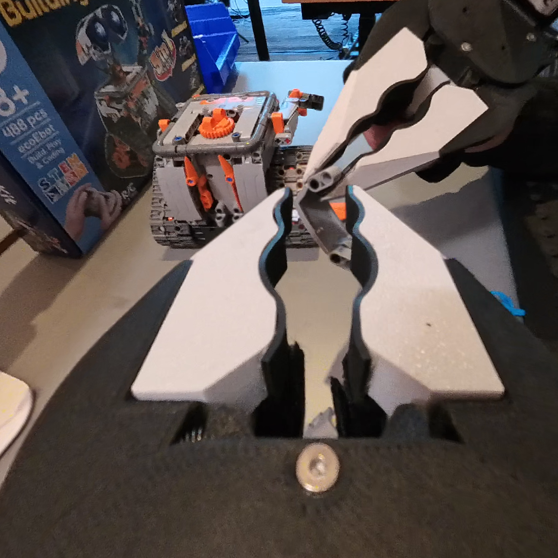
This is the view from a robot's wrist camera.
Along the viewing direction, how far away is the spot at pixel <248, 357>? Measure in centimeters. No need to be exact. 7 centimeters
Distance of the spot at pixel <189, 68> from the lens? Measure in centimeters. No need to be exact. 47 centimeters
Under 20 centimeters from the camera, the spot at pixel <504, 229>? no
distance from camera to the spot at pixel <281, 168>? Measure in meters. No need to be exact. 0.30 meters
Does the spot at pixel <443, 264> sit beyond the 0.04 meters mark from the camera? yes
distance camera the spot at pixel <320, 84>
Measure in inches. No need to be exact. 22 inches
